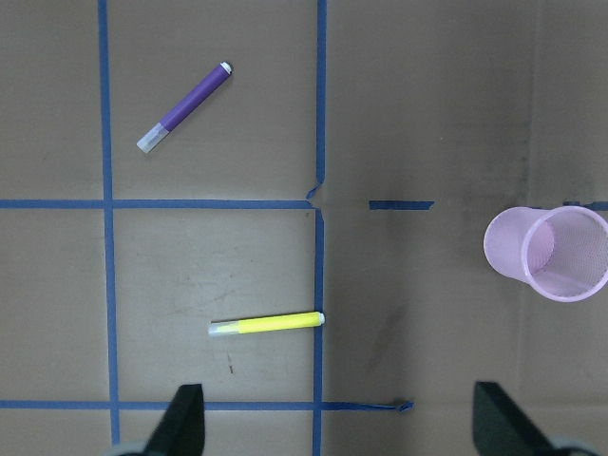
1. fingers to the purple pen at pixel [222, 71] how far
15.9in.
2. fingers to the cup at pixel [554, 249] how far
17.0in.
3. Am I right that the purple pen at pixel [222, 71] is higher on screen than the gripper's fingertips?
Yes.
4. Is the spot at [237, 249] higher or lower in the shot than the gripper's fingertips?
Higher.
